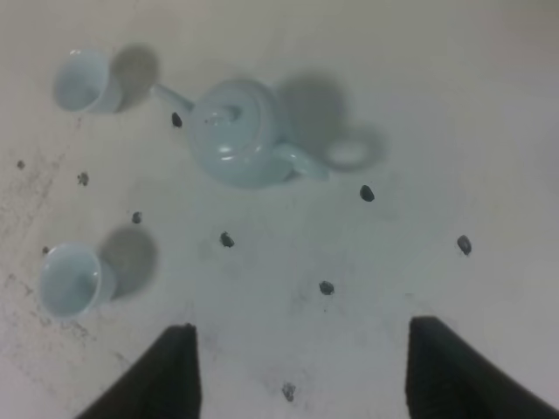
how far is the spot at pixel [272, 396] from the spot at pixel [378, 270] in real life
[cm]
11.3

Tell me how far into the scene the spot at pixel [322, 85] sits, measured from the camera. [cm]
39.9

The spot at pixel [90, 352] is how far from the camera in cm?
42.1

